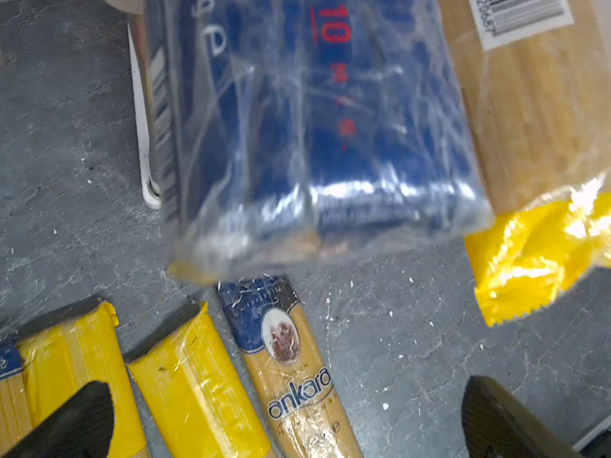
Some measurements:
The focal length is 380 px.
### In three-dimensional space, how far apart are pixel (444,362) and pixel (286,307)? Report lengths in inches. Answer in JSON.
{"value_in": 9.0}

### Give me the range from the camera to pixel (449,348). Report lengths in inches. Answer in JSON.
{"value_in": 20.5}

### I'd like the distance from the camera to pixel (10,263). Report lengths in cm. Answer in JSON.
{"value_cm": 37.2}

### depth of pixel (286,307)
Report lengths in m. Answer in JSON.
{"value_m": 0.430}

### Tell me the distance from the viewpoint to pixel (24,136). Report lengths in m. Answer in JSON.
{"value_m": 0.389}

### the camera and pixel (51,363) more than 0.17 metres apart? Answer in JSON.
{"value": true}

